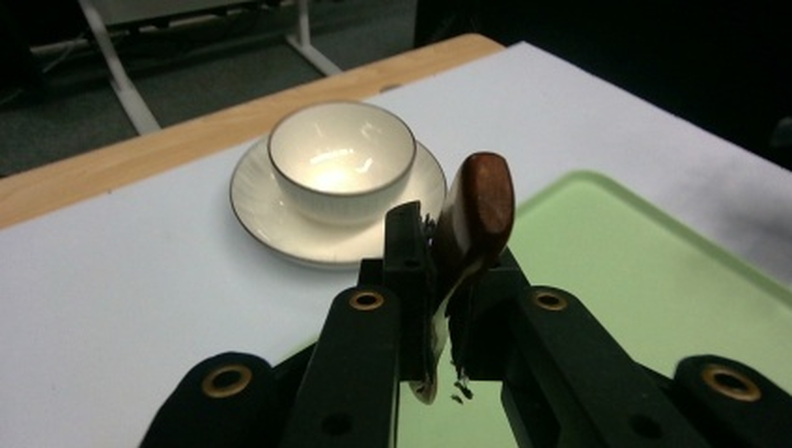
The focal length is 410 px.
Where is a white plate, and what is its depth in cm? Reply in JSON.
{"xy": [320, 245], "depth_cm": 32.9}
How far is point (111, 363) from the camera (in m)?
0.260
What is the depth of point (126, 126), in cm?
142.4
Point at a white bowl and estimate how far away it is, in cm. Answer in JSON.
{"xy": [342, 144], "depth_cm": 36.0}
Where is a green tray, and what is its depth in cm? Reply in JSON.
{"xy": [677, 297], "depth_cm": 33.1}
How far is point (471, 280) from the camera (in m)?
0.077
